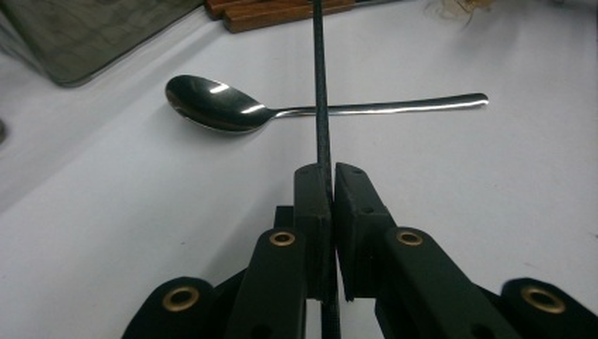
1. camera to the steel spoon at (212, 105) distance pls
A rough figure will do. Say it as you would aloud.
Fifteen centimetres.
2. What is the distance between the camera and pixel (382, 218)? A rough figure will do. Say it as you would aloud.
Eight centimetres.
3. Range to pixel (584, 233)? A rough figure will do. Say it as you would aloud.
Fifteen centimetres.
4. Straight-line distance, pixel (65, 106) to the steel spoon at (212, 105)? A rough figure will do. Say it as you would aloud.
Eight centimetres.
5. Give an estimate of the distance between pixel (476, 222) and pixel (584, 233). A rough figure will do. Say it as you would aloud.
Six centimetres.
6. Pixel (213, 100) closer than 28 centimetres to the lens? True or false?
True.
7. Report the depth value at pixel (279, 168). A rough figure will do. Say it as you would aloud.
Fifteen centimetres.
